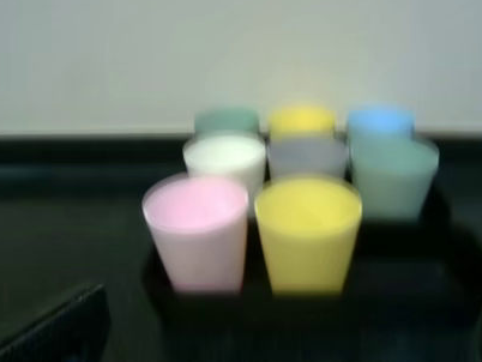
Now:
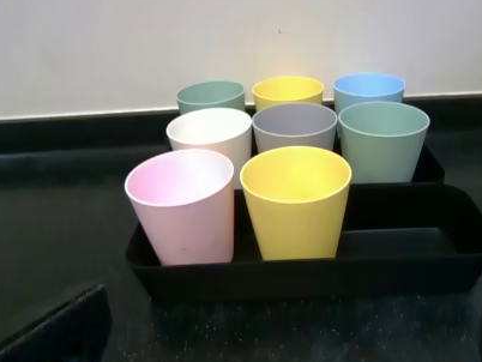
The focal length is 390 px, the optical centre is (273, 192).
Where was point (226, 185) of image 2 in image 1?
[239, 214]
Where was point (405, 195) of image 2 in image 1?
[413, 232]
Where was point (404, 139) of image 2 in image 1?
[413, 177]
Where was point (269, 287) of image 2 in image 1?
[277, 315]
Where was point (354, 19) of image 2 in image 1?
[368, 56]
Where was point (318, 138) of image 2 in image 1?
[330, 170]
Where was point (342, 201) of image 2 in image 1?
[352, 237]
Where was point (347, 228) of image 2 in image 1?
[355, 262]
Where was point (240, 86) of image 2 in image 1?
[254, 112]
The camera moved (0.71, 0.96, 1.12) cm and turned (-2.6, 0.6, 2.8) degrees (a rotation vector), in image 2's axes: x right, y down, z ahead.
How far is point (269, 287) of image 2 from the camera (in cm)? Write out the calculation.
Same point in image 1: (277, 315)
Lens distortion: small
With the camera's turn undone = (277, 315) rotated by (2.6, -0.6, -2.8) degrees = (278, 296)
Parallax in x = 278 − 269 = 9 px, too small to triangulate
Depth by eye ≈ 28.0 cm
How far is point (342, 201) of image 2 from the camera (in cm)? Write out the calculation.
Same point in image 1: (352, 237)
Lens distortion: small
With the camera's turn undone = (352, 237) rotated by (2.6, -0.6, -2.8) degrees = (349, 215)
Parallax in y = 215 − 201 = 14 px
Pixels from centre = 215 − 192 = 23 px
Depth = (focal length × move down − pixels from centre × move ahead) / parallax = (390 × 0.96 − 23 × 1.12) / 14 = (374.4 − 25.76) / 14 = 348.64 / 14 = 24.9 cm
